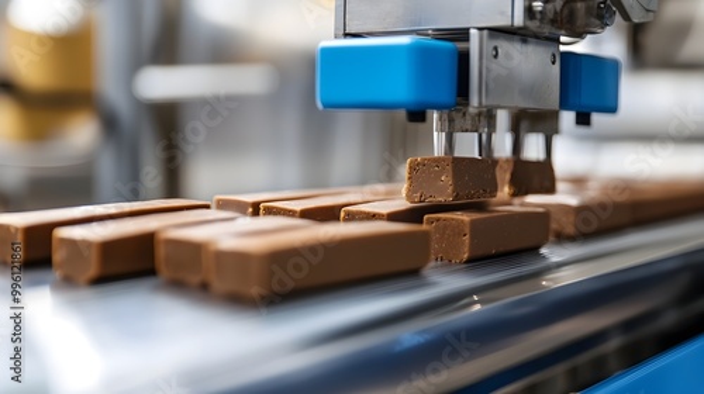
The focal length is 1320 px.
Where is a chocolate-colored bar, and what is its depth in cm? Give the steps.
Pixel: (316, 259)
Opposite edges: (214, 273), (428, 242)
Apparent size = sqrt((428 - 214)^2 + (273 - 242)^2) = 216 px
Physical size ≈ 9.4 cm
Distance from the camera = focal length * physical size / apparent size = 1320 * 9.4 / 216 = 57.4 cm
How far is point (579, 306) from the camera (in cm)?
67.6
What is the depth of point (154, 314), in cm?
53.9
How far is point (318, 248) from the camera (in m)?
0.570
